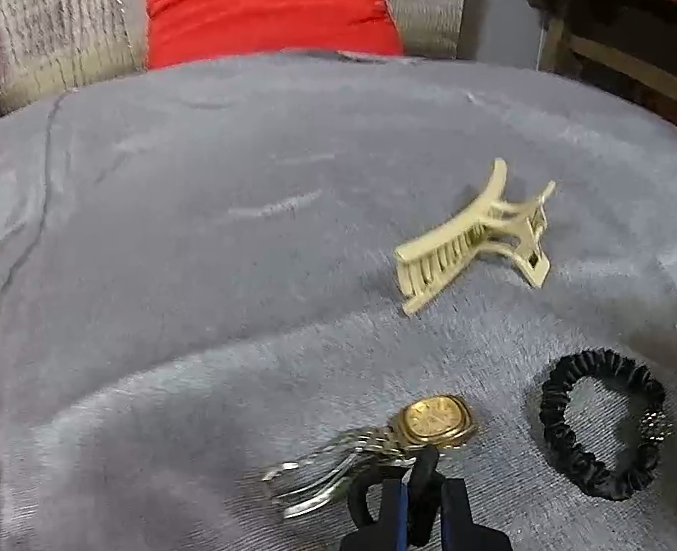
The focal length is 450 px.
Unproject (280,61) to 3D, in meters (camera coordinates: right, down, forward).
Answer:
(-0.087, -0.290, 0.561)

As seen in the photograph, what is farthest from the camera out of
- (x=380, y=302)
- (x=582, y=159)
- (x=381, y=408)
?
(x=582, y=159)

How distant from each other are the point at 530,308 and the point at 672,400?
7.9 cm

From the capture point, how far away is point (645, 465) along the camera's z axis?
0.404 feet

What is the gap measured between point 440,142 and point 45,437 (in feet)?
1.09

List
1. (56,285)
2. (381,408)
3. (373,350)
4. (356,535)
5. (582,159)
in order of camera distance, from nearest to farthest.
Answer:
(356,535) → (381,408) → (373,350) → (56,285) → (582,159)

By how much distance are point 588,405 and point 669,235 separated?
18.6 cm

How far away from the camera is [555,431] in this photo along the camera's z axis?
139 millimetres

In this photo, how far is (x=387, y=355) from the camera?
0.18 metres

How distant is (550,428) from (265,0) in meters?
0.72

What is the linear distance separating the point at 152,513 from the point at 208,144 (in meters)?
0.33

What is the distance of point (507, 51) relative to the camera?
921mm

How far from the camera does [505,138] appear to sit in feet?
1.16

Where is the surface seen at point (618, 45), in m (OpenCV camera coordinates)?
(0.566, -0.550, 0.768)

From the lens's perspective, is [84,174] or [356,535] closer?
[356,535]

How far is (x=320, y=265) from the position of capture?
0.23 m

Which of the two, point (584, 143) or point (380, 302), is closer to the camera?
point (380, 302)

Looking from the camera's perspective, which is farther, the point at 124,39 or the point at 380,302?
the point at 124,39

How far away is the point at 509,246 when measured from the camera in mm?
209

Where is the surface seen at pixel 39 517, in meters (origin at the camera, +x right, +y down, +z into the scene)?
(-0.138, 0.093, 0.146)

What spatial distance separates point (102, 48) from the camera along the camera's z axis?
0.72m

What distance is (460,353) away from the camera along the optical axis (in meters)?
0.18

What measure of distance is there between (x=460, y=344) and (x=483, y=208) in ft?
0.24
